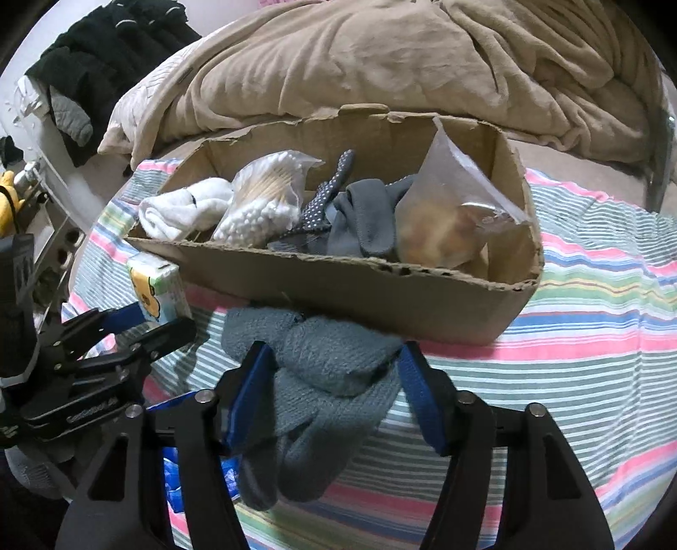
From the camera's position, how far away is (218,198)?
0.19 m

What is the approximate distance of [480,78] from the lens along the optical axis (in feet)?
0.71

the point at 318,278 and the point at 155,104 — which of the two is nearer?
the point at 318,278

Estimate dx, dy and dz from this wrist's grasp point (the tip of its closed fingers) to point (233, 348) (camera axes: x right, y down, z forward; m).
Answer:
(-0.057, 0.003, 0.004)

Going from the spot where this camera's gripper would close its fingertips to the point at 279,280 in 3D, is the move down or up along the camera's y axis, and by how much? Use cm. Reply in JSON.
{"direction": "up", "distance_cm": 3.5}

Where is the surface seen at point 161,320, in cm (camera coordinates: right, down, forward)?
(-11.5, 2.9, 14.4)

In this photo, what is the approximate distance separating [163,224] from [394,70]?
1.083 feet

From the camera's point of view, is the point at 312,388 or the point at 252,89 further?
the point at 252,89

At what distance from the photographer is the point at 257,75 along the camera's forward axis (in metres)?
0.32

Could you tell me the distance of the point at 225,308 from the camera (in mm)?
174

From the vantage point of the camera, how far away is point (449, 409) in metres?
0.07

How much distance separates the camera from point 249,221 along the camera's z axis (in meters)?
0.15

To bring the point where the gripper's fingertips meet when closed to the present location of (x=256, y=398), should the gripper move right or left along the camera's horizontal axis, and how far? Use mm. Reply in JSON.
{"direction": "left", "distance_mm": 31}

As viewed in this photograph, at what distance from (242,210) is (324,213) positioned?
0.167ft

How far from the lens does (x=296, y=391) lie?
11.0 cm

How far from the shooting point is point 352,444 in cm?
10.2

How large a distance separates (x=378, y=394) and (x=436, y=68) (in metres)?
0.36

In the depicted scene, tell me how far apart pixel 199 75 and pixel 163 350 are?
52.9 centimetres

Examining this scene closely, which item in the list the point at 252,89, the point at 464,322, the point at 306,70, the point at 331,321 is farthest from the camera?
the point at 252,89

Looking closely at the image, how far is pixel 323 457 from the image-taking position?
0.321 ft

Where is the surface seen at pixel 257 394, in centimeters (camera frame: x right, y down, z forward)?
(-3.0, 4.6, 9.2)

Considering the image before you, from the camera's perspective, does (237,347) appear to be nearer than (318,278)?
No

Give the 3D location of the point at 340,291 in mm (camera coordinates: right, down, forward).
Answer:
(3, 6, 106)

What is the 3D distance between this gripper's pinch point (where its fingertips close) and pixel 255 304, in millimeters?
60

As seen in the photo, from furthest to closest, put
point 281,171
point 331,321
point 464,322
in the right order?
point 281,171, point 331,321, point 464,322

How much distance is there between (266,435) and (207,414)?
43mm

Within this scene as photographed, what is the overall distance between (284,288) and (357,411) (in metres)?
0.07
